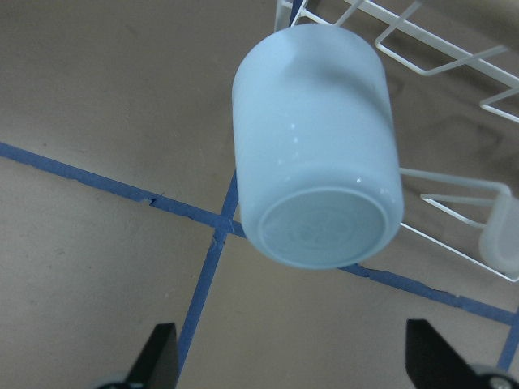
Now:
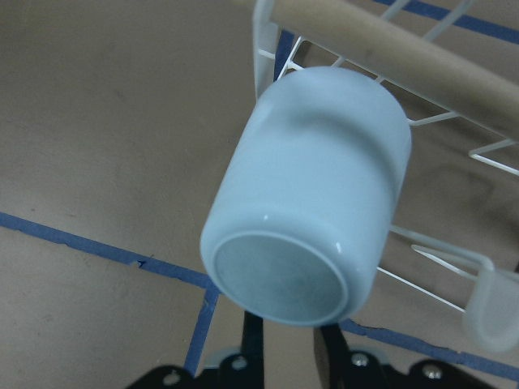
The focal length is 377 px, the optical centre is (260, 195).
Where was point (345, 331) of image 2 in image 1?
[349, 273]
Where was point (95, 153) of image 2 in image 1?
[107, 89]
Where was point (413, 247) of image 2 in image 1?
[422, 196]
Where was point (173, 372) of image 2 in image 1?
on the gripper
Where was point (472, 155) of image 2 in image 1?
[482, 105]
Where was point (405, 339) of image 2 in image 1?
[405, 282]
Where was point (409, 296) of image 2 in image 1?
[413, 241]
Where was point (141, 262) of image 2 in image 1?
[152, 200]
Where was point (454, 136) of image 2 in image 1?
[467, 85]
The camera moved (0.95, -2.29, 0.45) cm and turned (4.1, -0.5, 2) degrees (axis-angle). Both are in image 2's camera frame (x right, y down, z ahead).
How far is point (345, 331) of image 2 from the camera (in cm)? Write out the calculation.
Same point in image 1: (349, 273)
Lens distortion: small
With the camera's turn undone = (349, 273) rotated by (-4.1, 0.5, -2) degrees = (357, 298)
Parallax in y = 298 - 331 = -33 px
Pixels from centre = 298 - 195 = 103 px
Depth = (focal length * move down - pixels from centre * move ahead) / parallax = (377 * (-2.29) - 103 * 0.45) / (-33) = (-863.33 - 46.35) / (-33) = -909.68 / (-33) = 27.6 cm
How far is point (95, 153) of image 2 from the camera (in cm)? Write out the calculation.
Same point in image 1: (107, 89)
Lens distortion: small
With the camera's turn undone = (107, 89) rotated by (-4.1, 0.5, -2) degrees = (110, 123)
Parallax in y = 123 - 153 = -30 px
Pixels from centre = 123 - 195 = -72 px
Depth = (focal length * move down - pixels from centre * move ahead) / parallax = (377 * (-2.29) - (-72) * 0.45) / (-30) = (-863.33 - (-32.4)) / (-30) = -830.93 / (-30) = 27.7 cm
